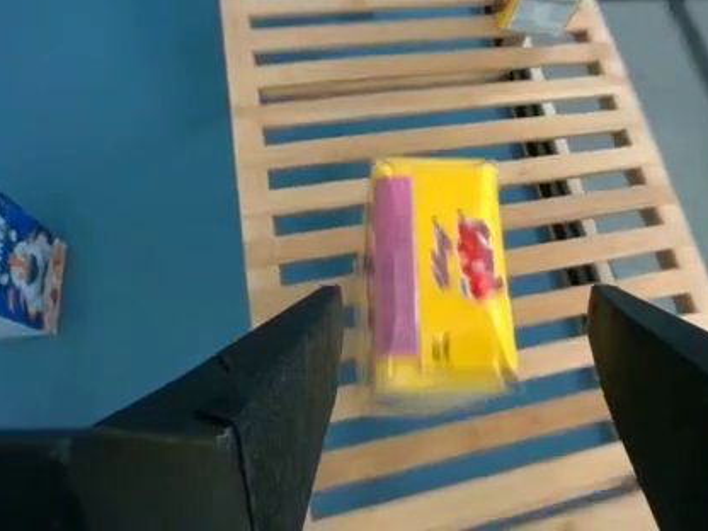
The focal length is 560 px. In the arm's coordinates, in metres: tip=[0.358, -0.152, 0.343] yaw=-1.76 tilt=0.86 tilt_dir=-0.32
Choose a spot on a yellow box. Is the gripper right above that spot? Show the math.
Yellow box: pixel (443, 349)
Where the gripper would land: (431, 376)
Gap right in the picture: about 0.004 m
Gap up in the picture: about 0.008 m
Picture right, in the arm's axes = (cos(yaw), sin(yaw)) = (cos(-1.76), sin(-1.76)) = (-0.188, -0.982)
Picture up, in the arm's axes = (-sin(yaw), cos(yaw)) = (0.982, -0.188)
Move = gap right * picture right + gap up * picture up = 0.004 * (-0.188, -0.982) + 0.008 * (0.982, -0.188) = (0.007, -0.005) m
New position = tip + move = (0.358, -0.152) + (0.007, -0.005) = (0.365, -0.157) m
Length of the move = sqrt(0.007^2 + (-0.005)^2) = 0.009 m
Lined up (within 0.02 m)? 0.009 < 0.02, so yes
